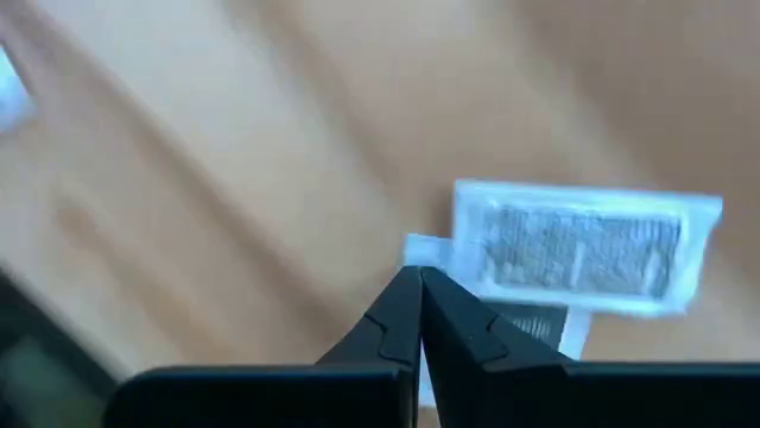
### Planning a pinch grasp: is the thin white packet at (578,247) narrower than the 2 centimeters finger gap? Return a boolean.
false

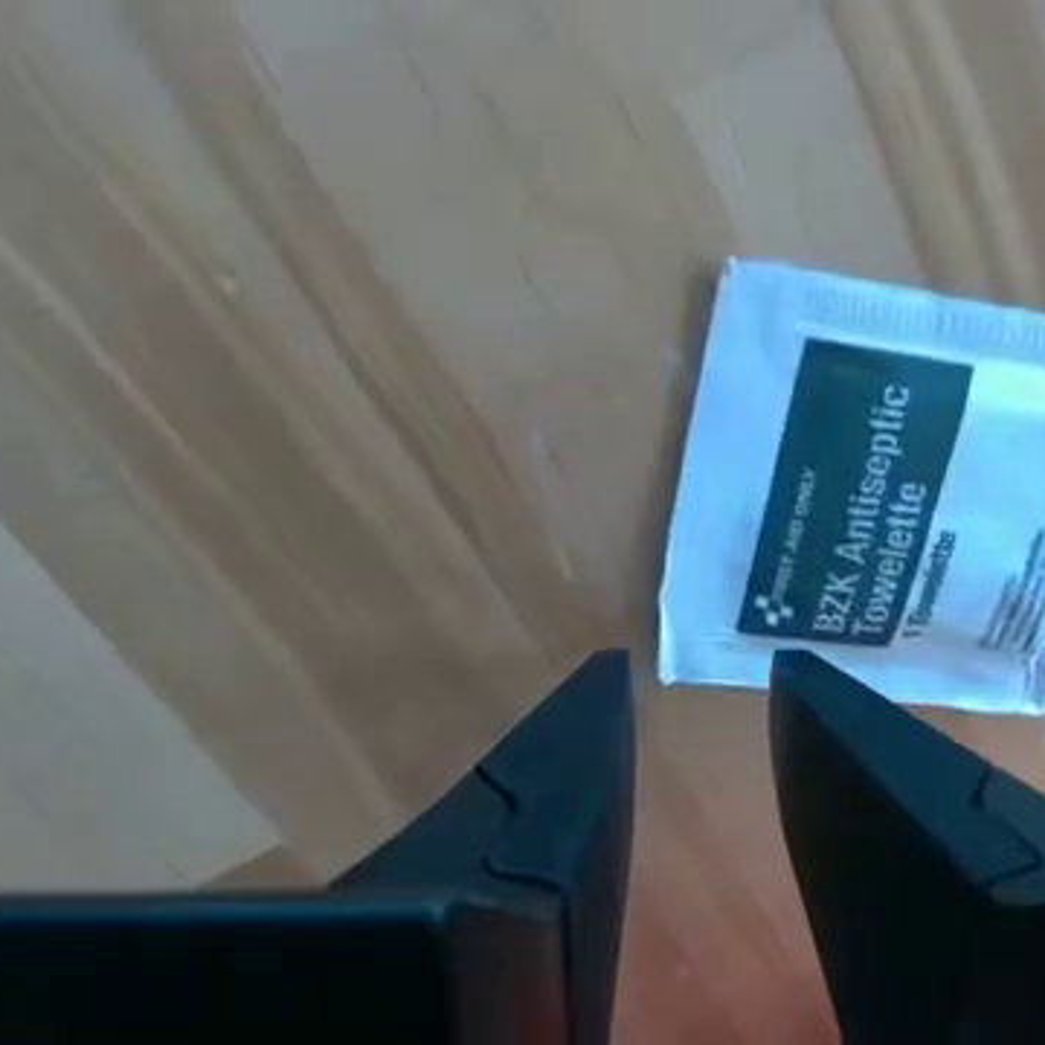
### Planning a pinch grasp: is the dark printed label at (880,402) narrower than the 4 centimeters finger gap? Return a boolean.
true

